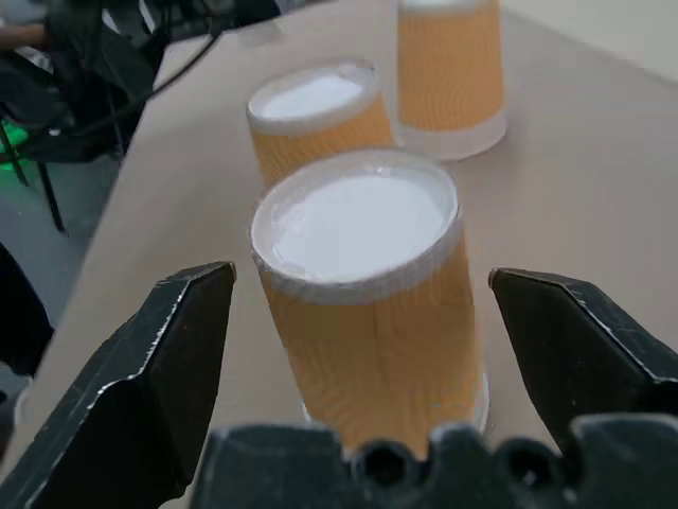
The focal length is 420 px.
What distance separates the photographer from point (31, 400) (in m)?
0.198

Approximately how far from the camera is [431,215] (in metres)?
0.101

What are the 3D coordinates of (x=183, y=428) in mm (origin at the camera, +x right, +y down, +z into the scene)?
(-24, 28, 67)

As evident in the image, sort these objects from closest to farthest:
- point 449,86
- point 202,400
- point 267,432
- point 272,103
point 267,432
point 202,400
point 272,103
point 449,86

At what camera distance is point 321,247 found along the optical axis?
10.4 centimetres

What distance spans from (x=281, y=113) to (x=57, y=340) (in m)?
0.175

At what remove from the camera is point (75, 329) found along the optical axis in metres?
0.229

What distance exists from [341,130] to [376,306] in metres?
0.087

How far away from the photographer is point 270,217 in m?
0.114

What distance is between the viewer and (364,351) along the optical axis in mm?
99

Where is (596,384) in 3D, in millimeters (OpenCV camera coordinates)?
(43, 21, 67)

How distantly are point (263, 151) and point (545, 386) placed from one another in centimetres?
13.1

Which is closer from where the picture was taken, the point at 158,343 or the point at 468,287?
the point at 158,343

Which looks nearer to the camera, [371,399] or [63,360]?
[371,399]

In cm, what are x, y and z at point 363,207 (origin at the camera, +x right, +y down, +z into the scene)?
(0.8, -1.3, 11.2)

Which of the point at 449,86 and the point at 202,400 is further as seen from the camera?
the point at 449,86

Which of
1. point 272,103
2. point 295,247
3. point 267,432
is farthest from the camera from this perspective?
point 272,103

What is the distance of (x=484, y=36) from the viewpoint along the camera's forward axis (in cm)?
22.5

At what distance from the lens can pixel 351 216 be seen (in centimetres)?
11.0

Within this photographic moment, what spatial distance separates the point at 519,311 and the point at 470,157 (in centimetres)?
20.2

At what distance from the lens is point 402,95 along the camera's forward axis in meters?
0.252

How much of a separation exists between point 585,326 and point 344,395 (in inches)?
2.42

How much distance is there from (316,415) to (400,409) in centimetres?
2.9
